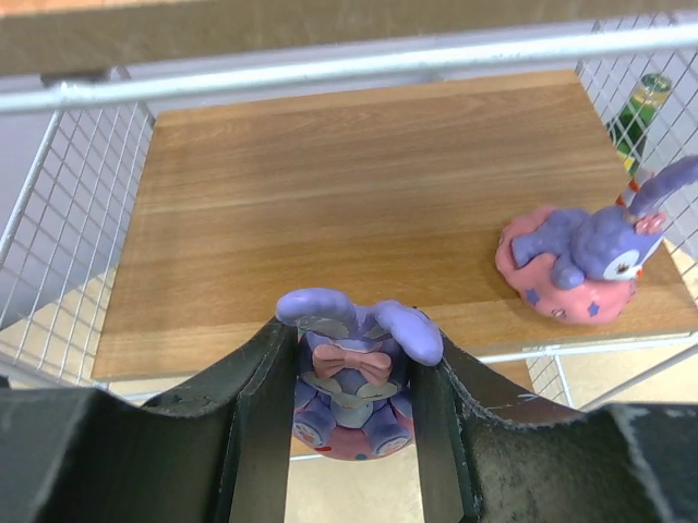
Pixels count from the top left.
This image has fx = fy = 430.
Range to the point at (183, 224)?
24.3 centimetres
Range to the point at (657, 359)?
43.7 centimetres
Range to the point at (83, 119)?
21.8 centimetres
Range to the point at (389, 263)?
22.2 centimetres
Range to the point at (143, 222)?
24.6 centimetres
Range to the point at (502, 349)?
19.9 centimetres
